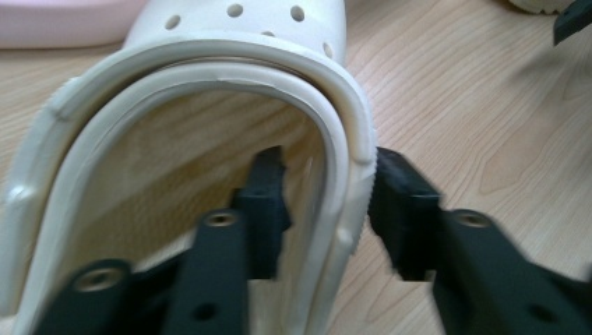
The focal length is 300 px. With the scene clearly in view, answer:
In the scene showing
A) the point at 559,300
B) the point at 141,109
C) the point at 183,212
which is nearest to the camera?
the point at 559,300

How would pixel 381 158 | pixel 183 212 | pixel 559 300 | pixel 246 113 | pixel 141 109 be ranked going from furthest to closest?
1. pixel 246 113
2. pixel 183 212
3. pixel 381 158
4. pixel 141 109
5. pixel 559 300

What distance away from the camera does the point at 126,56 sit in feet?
0.250

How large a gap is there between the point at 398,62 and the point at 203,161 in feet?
0.503

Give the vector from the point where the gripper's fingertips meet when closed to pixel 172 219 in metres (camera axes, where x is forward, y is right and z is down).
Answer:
(0.035, -0.070, 0.018)

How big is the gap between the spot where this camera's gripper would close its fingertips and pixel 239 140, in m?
0.074

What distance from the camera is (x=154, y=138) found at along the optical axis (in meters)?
0.162

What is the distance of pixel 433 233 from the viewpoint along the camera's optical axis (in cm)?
7.8

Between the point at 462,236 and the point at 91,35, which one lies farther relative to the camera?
the point at 91,35

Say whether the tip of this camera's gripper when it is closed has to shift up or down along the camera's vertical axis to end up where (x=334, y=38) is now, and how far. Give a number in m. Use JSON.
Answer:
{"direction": "up", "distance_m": 0.058}

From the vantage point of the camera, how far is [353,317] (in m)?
0.148

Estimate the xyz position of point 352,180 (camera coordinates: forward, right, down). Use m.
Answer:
(0.091, 0.017, 0.004)

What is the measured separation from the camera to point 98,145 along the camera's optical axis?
0.272 feet

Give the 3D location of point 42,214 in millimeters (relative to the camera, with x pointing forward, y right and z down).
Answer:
(85, -71, 13)

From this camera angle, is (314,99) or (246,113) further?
(246,113)

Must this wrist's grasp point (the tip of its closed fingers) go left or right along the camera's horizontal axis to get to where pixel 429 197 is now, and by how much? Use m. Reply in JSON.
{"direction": "right", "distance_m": 0.024}

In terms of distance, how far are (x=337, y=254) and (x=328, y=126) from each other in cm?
4.1

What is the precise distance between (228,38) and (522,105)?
0.791ft

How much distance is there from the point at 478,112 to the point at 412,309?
0.475 ft

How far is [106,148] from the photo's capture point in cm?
7.5

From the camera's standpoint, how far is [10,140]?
0.485 feet

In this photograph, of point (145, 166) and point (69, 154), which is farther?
point (145, 166)

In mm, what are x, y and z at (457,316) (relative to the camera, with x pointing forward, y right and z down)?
(65, 35, 32)

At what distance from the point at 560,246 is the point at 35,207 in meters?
0.260

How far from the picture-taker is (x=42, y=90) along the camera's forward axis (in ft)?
0.525

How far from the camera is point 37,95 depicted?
0.158 meters
